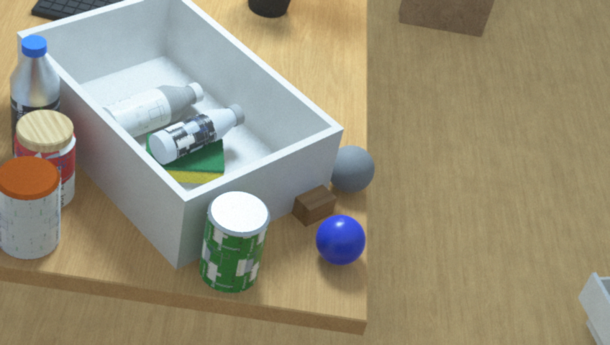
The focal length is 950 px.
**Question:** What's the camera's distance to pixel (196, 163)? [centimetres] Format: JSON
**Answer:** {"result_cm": 129}

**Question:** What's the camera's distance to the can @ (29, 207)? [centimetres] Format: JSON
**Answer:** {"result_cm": 109}

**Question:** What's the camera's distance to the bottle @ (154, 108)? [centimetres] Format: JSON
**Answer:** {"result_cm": 133}

